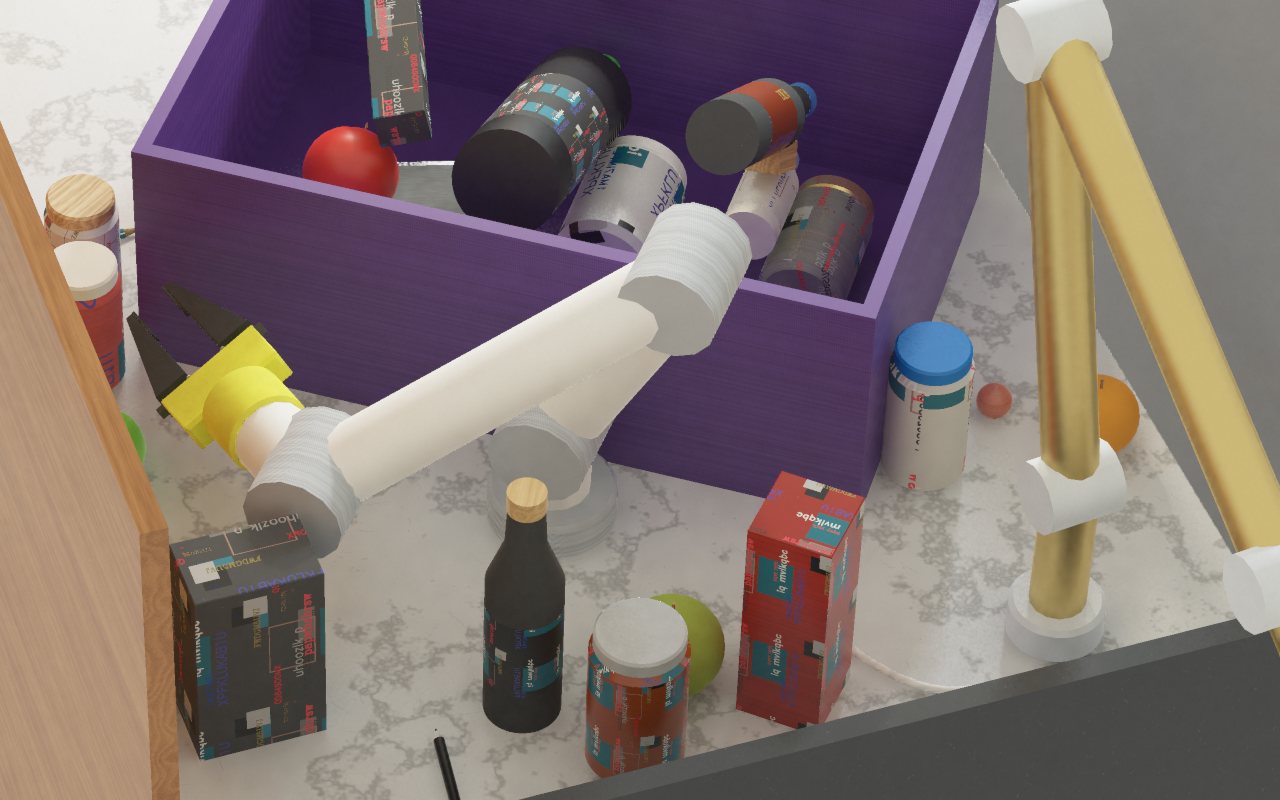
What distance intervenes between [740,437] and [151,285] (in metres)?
0.49

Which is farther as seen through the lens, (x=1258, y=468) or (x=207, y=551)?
(x=207, y=551)

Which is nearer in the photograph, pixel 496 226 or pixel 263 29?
pixel 496 226

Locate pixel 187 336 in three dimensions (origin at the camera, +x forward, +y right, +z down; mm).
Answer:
(4313, -363, -51)

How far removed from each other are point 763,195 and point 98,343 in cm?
55.0

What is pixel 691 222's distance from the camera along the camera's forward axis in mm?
3993

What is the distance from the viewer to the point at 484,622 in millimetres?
4013

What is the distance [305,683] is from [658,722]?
0.879 feet

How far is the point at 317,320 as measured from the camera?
13.967 feet

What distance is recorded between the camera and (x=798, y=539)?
12.941 ft

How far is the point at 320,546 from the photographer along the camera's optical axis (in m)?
4.00

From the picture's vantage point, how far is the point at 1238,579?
3676 millimetres

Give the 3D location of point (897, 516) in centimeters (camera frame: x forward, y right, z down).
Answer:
(424.0, 20.3, 9.2)

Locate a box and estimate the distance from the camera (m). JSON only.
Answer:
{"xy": [799, 601], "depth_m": 3.979}

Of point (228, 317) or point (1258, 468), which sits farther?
point (228, 317)

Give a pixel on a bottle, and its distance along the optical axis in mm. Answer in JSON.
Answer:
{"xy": [763, 207], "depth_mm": 4341}

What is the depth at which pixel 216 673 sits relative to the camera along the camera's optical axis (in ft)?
13.03

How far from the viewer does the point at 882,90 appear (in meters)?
4.45

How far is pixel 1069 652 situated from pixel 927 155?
1.343 feet
